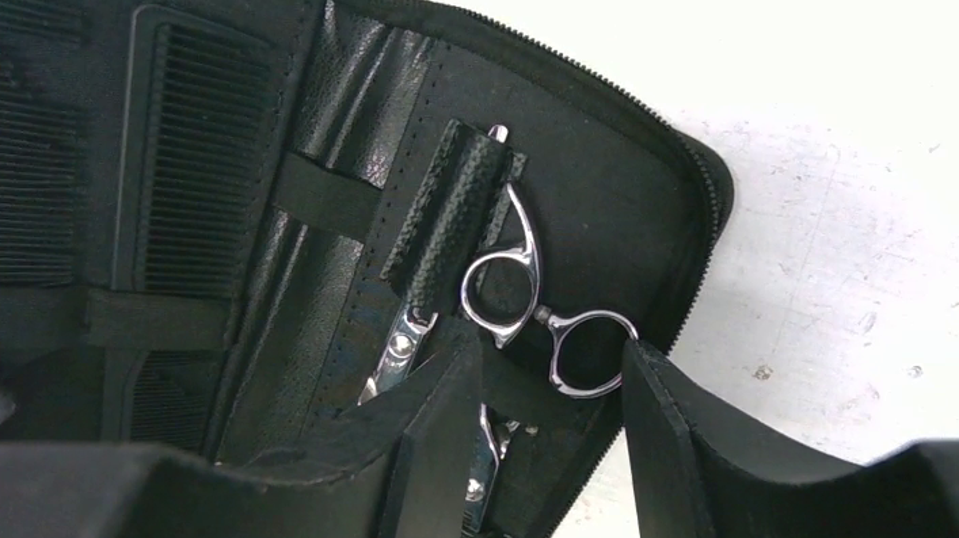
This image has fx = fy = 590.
Sideways distance, fingertips to the silver scissors (m)? Answer in JSON. Count right as positive. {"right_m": -0.007}
How far forward must the end effector still travel before its fingertips draw even with the silver scissors (m)? Answer in JSON. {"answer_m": 0.030}
